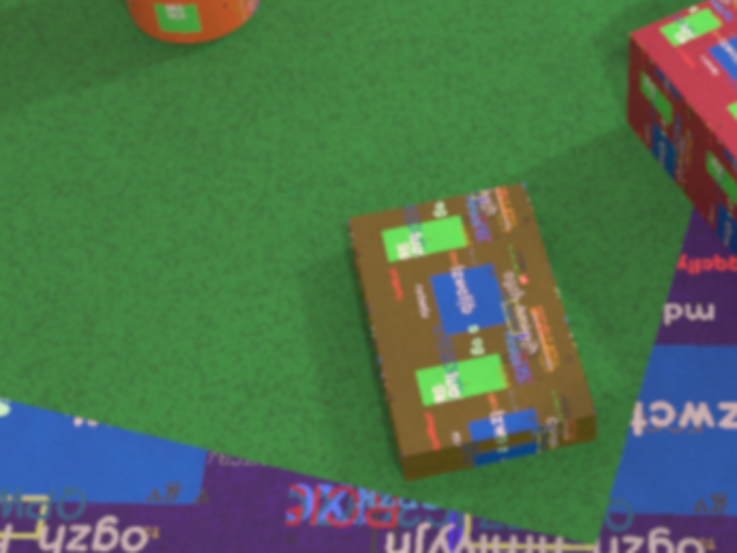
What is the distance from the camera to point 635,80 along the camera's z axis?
3.078 feet

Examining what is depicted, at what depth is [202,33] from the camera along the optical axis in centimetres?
103.4

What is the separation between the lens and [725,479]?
83.4 centimetres

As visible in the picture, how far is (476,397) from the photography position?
0.84 meters

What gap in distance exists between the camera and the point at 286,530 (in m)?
0.84

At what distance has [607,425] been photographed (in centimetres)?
85.8

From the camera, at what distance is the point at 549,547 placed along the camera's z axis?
82.2 cm
